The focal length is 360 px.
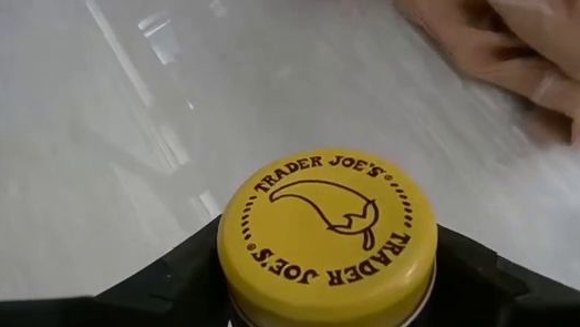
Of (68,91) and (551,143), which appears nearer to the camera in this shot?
(551,143)

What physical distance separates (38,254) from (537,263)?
10.69 inches

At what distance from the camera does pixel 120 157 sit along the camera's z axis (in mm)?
221

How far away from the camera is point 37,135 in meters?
0.234

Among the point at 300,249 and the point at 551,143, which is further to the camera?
the point at 551,143

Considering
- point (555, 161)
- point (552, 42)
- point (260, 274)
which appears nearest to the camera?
point (260, 274)

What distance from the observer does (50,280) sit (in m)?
0.202

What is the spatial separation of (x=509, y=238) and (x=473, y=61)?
9.6 centimetres

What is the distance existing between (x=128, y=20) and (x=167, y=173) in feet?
0.404

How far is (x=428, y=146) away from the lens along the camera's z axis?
20.0cm

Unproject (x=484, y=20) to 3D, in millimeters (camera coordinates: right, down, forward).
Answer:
(107, -79, 197)

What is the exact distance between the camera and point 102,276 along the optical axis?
7.83 inches

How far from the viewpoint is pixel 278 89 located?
223 millimetres

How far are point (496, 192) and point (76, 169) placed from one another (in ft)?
0.802

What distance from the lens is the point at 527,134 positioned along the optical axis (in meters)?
0.195

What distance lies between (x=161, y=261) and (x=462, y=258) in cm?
6.1

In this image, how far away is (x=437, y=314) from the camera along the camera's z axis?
0.264ft

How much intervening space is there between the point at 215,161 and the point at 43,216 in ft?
0.362

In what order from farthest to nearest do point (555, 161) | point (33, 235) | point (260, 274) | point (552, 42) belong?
point (33, 235), point (555, 161), point (552, 42), point (260, 274)

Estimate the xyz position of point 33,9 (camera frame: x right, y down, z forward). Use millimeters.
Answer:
(-196, -117, 270)

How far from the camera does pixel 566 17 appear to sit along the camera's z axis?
166 millimetres

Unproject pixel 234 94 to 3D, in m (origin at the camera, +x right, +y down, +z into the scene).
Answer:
(-0.035, -0.043, 0.225)

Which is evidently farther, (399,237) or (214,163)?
(214,163)
